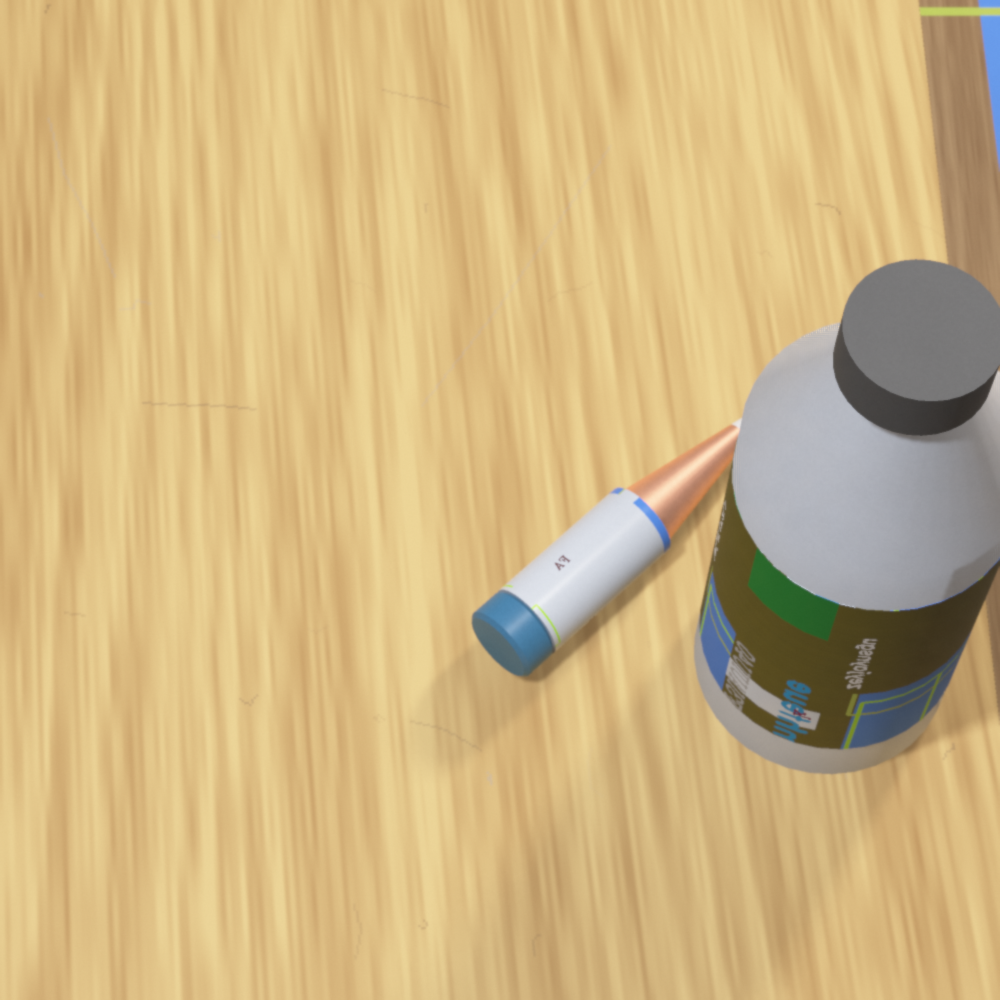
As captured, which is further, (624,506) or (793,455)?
(624,506)

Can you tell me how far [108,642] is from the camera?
63.0 centimetres

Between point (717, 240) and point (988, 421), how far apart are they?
0.573ft

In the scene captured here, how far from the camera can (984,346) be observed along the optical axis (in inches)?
19.80

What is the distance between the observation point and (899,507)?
0.521 meters

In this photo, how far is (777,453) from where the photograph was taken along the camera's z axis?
1.745ft

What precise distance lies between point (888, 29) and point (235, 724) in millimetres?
252

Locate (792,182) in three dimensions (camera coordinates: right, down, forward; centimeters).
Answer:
(7.3, -7.9, 69.3)

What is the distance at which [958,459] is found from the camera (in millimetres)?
518

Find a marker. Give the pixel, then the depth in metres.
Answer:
(597,558), 0.623 metres

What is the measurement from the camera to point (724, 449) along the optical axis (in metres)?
0.643

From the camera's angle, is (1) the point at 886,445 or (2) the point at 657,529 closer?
(1) the point at 886,445

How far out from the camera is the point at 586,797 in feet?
2.022

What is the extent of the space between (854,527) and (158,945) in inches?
7.20

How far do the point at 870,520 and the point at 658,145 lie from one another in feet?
0.652

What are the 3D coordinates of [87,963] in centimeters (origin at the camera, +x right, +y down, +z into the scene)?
(-8.9, 10.0, 59.6)

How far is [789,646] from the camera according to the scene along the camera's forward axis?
0.569 meters

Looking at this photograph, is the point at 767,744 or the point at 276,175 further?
the point at 276,175
